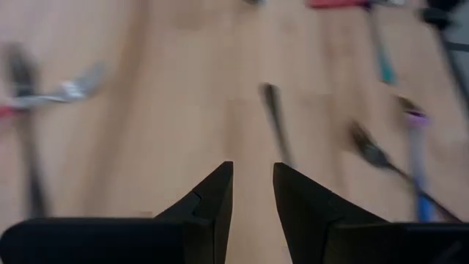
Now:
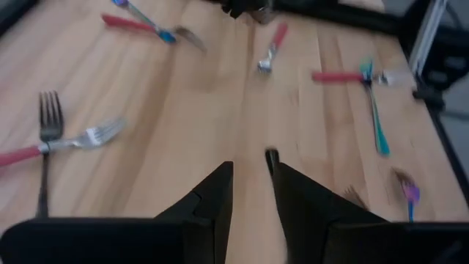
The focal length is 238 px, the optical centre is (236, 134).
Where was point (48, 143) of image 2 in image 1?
[25, 99]
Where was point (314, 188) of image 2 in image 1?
on the gripper
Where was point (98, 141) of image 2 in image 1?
[79, 94]
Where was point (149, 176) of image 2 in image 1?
[140, 124]
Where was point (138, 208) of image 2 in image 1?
[132, 157]
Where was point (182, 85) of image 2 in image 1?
[163, 24]
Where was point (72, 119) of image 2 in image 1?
[47, 72]
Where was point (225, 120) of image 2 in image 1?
[214, 59]
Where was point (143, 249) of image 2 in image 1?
on the gripper
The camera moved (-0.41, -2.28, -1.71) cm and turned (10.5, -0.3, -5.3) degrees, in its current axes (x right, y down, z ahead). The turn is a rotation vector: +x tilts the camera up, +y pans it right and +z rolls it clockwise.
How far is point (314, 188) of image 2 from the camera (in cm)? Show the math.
In image 1: it moves with the camera, so can't triangulate
Depth ≈ 7.8 cm
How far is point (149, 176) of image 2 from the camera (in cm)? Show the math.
In image 1: (140, 124)
Lens distortion: small
Corrected for the turn = (140, 124) rotated by (-10.5, 0.3, 5.3) degrees = (140, 159)
Shift in y = 159 - 176 = -17 px
Pixels from centre = 159 - 134 = 25 px
Depth = (focal length * move down - pixels from centre * move ahead) / shift = (238 * (-2.28) - 25 * (-1.71)) / (-17) = (-542.64 - (-42.75)) / (-17) = -499.89 / (-17) = 29.4 cm
